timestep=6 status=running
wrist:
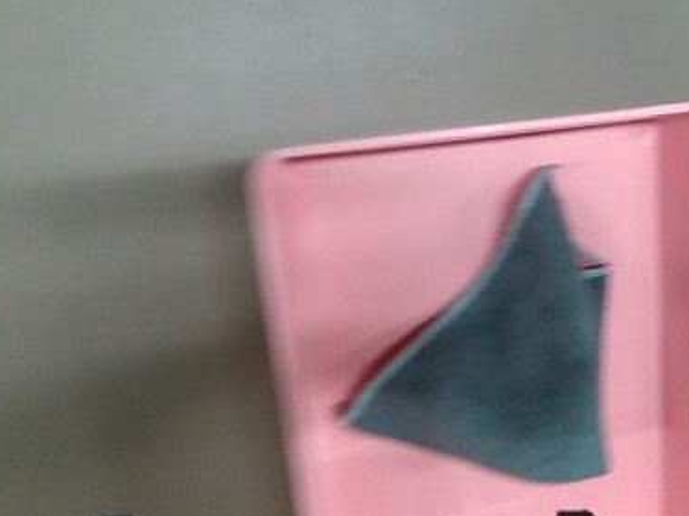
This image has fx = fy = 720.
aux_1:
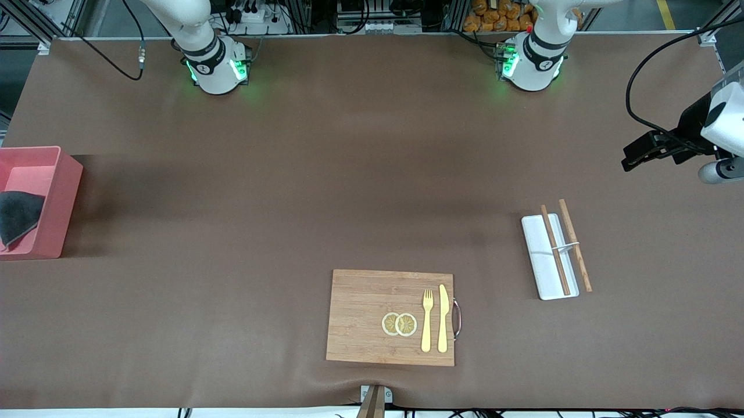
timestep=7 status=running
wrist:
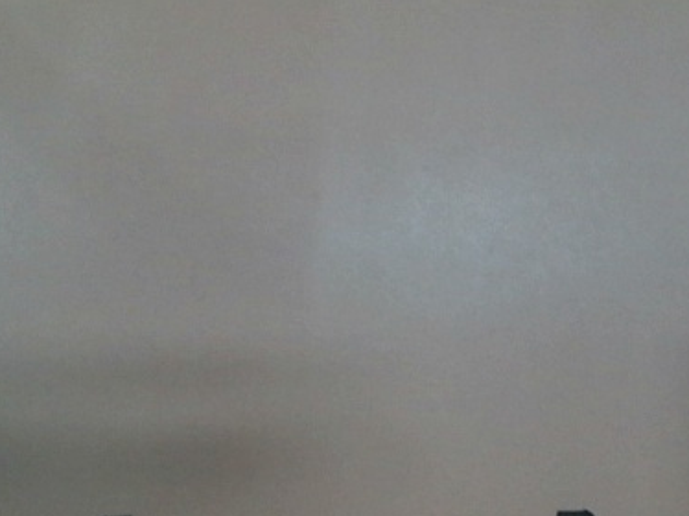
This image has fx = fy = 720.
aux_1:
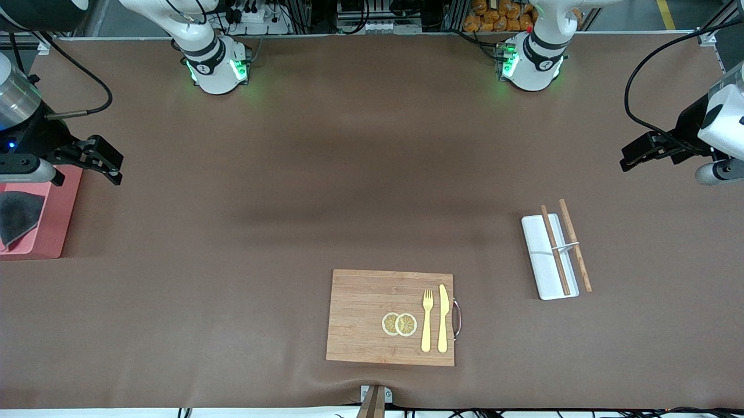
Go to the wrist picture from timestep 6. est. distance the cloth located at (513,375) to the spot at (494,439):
4.2 centimeters
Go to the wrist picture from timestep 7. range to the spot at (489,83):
63.1 centimeters
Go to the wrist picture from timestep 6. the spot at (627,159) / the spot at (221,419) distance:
28.3 centimeters
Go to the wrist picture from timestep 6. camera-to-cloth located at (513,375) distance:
41.6 centimeters
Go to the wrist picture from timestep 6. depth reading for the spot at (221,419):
42.1 centimeters
